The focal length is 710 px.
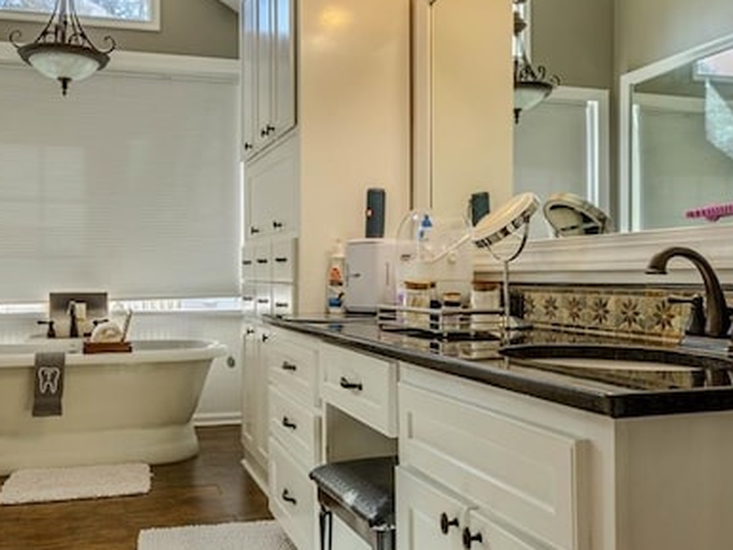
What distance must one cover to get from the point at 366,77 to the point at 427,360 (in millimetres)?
1884

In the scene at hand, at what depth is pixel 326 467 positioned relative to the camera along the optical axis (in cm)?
192

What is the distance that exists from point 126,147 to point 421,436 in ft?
12.6

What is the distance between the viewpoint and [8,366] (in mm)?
3410

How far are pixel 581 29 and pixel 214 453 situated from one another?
2962 millimetres

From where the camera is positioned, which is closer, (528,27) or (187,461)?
(528,27)

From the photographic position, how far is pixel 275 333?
268cm

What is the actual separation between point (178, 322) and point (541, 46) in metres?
3.20

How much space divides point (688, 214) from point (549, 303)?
0.53 m

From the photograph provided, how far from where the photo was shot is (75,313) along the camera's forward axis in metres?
4.27

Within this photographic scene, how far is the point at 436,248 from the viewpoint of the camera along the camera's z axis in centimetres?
221

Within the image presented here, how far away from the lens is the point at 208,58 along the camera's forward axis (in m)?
4.87

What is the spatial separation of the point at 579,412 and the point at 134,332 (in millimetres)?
4045

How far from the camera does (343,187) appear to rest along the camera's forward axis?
2927mm

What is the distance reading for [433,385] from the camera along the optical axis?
55.0 inches

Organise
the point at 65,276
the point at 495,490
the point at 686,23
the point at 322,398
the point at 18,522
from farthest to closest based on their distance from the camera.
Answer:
the point at 65,276 > the point at 18,522 > the point at 322,398 > the point at 686,23 > the point at 495,490

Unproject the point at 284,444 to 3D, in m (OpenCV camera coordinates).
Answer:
(-0.29, 0.60, 2.46)

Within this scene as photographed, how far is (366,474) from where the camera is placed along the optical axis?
1810 millimetres

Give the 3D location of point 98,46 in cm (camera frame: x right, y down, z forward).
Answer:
(-180, -153, 461)

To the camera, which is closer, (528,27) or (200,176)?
(528,27)

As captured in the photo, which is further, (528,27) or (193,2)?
(193,2)

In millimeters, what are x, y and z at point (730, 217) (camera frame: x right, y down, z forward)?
(769, -121, 1571)

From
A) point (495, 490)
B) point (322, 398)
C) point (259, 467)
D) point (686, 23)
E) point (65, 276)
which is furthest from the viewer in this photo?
point (65, 276)
